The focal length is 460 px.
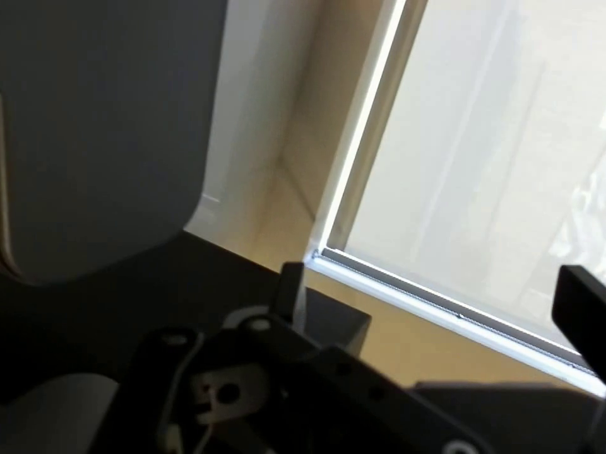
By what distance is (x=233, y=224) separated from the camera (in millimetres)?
789

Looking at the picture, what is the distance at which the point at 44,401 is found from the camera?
24.8cm

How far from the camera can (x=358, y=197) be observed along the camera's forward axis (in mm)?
886

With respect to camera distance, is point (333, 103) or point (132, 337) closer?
point (132, 337)

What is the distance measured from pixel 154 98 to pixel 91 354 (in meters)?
0.157

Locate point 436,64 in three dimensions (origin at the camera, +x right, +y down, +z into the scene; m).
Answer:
(0.233, -0.283, 0.791)

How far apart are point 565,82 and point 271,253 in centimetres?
58.6

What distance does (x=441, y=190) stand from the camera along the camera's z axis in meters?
0.833

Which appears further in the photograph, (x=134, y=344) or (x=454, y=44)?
(x=454, y=44)

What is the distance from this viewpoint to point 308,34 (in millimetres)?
750

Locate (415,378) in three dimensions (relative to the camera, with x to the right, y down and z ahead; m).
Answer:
(0.211, 0.284, 0.850)

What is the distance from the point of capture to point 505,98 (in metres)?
0.757

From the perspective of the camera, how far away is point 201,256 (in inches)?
15.31

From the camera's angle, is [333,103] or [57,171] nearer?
[57,171]

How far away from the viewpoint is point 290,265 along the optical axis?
0.497ft

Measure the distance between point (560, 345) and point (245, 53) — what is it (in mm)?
699
